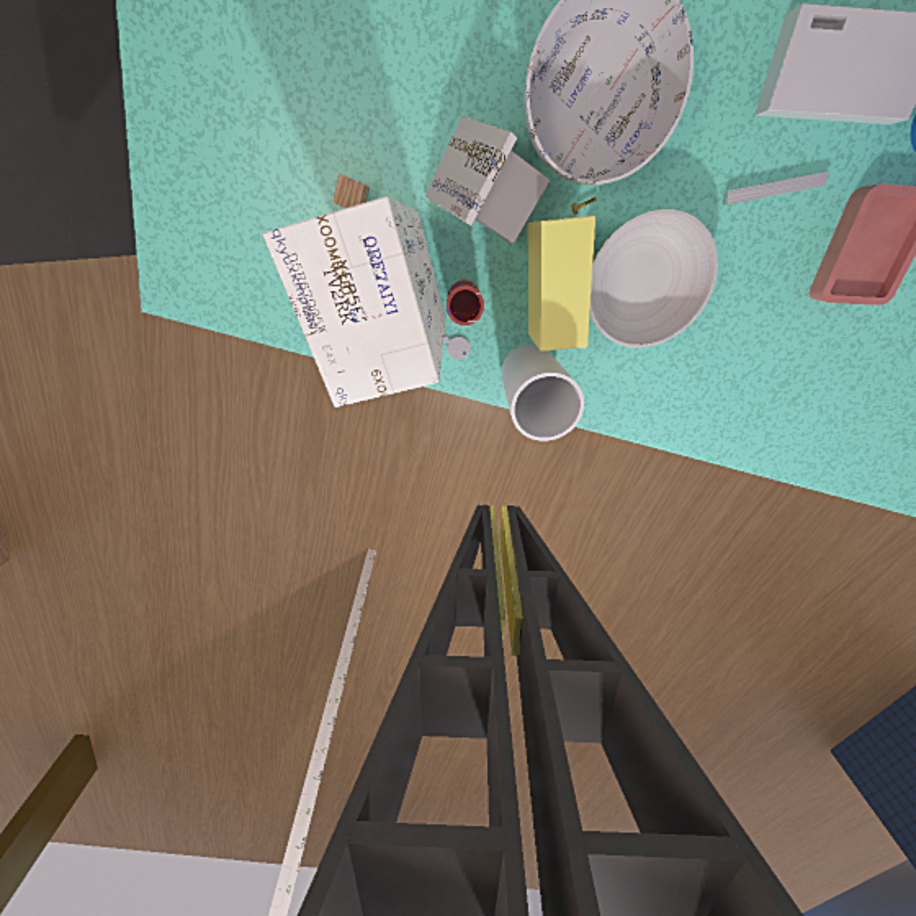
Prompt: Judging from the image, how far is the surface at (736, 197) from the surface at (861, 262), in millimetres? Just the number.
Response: 155

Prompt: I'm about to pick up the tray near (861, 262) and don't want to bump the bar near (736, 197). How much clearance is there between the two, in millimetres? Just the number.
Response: 34

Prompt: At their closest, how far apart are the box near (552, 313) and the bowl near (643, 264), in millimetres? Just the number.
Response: 8

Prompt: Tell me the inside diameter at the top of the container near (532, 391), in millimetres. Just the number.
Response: 60

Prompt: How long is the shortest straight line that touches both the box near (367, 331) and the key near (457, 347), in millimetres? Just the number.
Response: 8

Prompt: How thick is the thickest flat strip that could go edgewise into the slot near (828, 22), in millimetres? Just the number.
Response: 8

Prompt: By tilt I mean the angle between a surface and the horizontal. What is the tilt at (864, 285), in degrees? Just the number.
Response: 0

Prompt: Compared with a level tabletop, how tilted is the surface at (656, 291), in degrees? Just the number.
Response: 1

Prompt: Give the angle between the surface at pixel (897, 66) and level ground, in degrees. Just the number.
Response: 0

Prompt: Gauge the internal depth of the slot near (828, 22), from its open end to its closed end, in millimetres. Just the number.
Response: 12

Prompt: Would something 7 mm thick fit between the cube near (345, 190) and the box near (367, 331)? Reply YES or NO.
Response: YES

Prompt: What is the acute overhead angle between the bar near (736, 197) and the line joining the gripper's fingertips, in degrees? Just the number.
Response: 11

